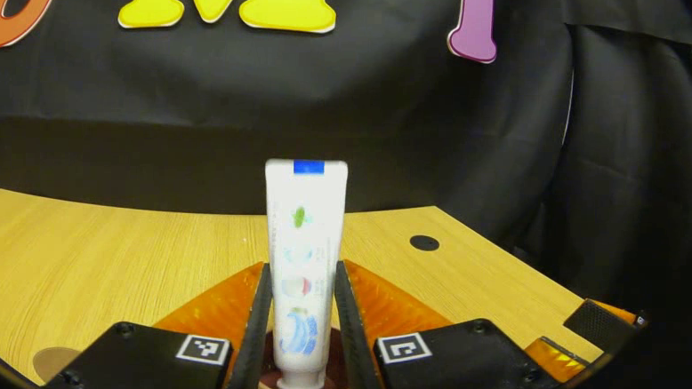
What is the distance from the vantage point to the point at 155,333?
2.57 inches

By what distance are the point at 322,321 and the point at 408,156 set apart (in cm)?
43.5

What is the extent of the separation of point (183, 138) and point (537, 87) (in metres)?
0.685

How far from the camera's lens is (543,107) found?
1.576ft

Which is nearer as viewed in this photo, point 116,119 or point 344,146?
point 116,119

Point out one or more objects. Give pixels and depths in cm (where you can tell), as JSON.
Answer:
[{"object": "wooden desktop", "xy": [97, 259], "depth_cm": 24.2}, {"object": "brown round coaster", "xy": [53, 362]}, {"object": "white toothpaste tube", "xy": [303, 242], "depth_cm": 12.5}]

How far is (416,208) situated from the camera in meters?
0.561

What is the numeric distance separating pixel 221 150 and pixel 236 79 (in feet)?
0.398

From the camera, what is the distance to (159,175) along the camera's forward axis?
1.194ft

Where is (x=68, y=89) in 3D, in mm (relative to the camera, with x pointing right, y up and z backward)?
(-410, 159, -240)

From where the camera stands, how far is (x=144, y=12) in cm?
24.6

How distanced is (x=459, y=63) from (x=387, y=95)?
0.170 metres

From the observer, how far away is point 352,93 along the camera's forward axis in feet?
1.377

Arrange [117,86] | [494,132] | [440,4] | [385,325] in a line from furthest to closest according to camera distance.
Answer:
[494,132], [440,4], [117,86], [385,325]

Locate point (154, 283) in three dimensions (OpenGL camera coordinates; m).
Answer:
(-0.203, -0.123, -0.249)

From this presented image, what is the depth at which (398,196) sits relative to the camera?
0.549m

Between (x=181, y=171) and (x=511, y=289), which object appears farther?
(x=181, y=171)

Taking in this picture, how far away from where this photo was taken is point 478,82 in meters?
0.471
